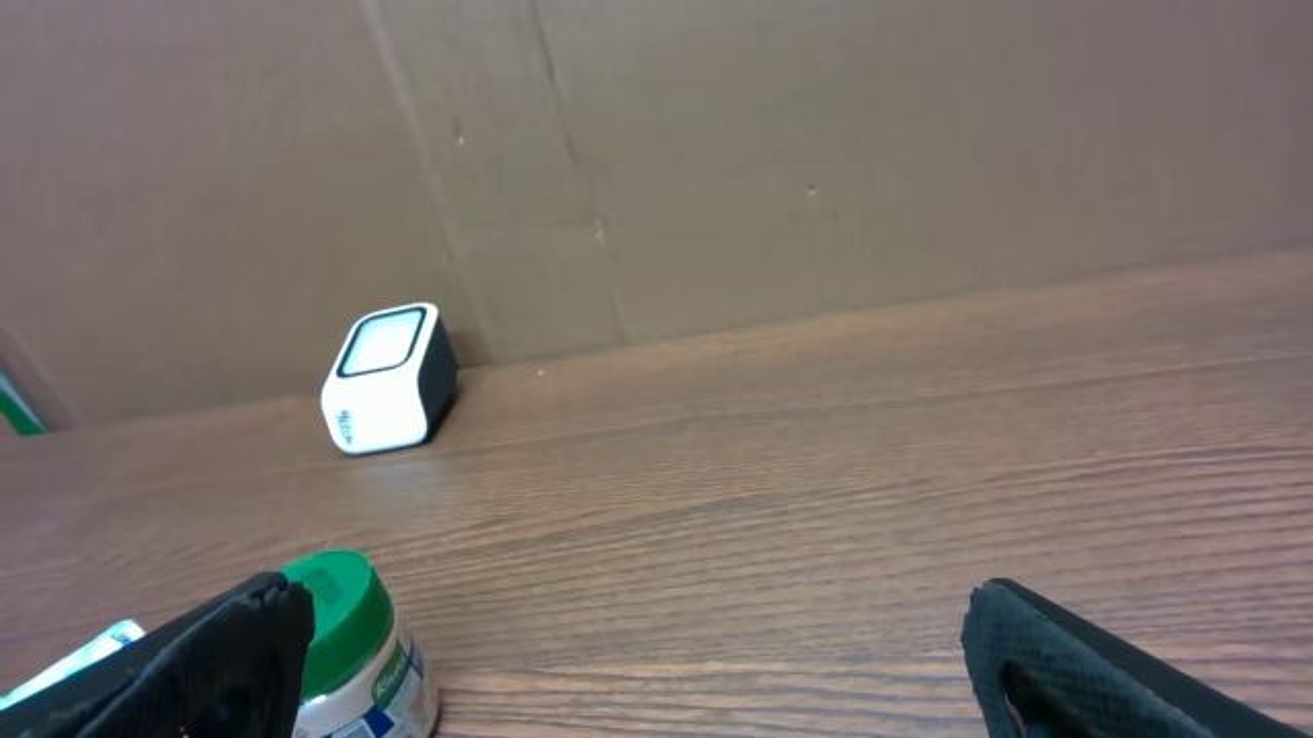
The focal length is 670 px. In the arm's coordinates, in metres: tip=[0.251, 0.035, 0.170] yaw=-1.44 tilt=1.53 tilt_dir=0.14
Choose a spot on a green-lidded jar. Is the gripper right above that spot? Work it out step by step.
Green-lidded jar: pixel (366, 685)
Where the gripper would land: below the image
Gap right in the image ≈ -0.146 m
Gap up in the image ≈ 0.108 m
Image right, in the arm's axes = (cos(yaw), sin(yaw)) = (cos(-1.44), sin(-1.44)) = (0.130, -0.991)
Image up, in the arm's axes = (-sin(yaw), cos(yaw)) = (0.991, 0.130)
Move = gap right · image right + gap up · image up = -0.146 · (0.130, -0.991) + 0.108 · (0.991, 0.130) = (0.088, 0.159) m
Target = tip + move = (0.251, 0.035) + (0.088, 0.159) = (0.339, 0.194) m
Distance to move = √(0.088² + 0.159²) = 0.182 m
Lined up (within 0.02 m)? 0.182 ≥ 0.02, so no
